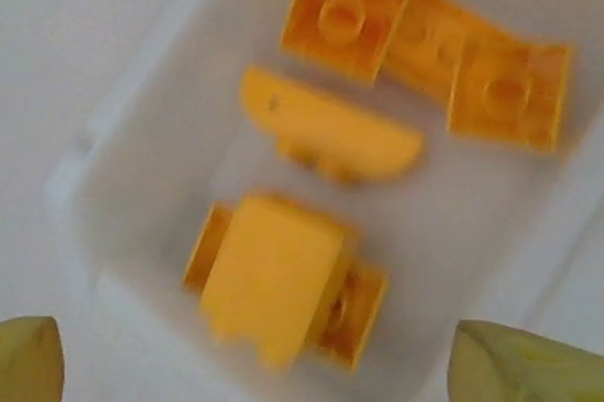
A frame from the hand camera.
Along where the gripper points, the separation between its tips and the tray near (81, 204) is 8.3 cm.
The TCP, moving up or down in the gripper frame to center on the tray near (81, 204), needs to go 3.1 cm down.
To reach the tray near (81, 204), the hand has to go left.
